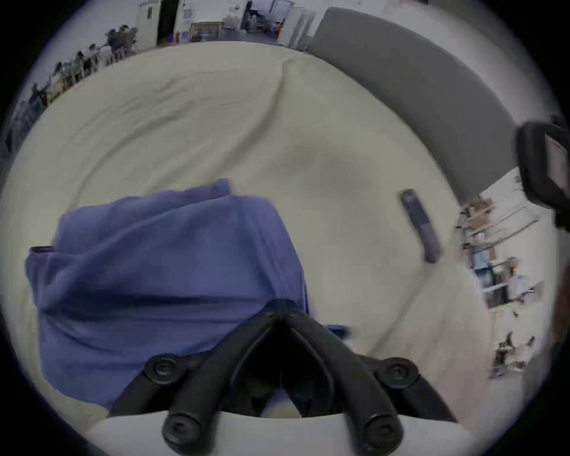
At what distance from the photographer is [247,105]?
22.6 cm

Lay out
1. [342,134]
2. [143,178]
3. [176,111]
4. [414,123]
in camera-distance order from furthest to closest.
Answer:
[414,123], [342,134], [176,111], [143,178]

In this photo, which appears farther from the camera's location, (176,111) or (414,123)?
(414,123)

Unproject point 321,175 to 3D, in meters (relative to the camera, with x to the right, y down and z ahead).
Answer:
(0.047, -0.069, 0.209)

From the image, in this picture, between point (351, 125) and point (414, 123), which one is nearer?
point (351, 125)

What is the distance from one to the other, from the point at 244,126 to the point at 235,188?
0.108 meters

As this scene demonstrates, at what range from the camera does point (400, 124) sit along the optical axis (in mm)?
497

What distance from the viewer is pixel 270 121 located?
0.732 ft

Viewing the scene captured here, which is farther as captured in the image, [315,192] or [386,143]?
[386,143]

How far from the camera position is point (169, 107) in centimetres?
18.0

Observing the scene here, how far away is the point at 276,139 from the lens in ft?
0.684

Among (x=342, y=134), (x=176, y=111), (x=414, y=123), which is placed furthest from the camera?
(x=414, y=123)

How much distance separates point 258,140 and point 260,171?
5.5cm

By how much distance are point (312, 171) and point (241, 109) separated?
0.502 ft

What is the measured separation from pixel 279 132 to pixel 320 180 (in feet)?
0.312

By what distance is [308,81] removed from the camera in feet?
1.240

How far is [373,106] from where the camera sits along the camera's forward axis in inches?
18.66

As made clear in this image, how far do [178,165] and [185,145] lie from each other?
3.4 centimetres

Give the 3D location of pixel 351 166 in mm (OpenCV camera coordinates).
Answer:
(104, -98, 242)

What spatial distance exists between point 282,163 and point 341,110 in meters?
0.293

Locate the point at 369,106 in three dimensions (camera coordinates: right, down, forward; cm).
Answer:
(29.9, -43.6, 44.9)

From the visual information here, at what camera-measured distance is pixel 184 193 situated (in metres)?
0.138

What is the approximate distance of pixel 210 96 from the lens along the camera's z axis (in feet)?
0.704
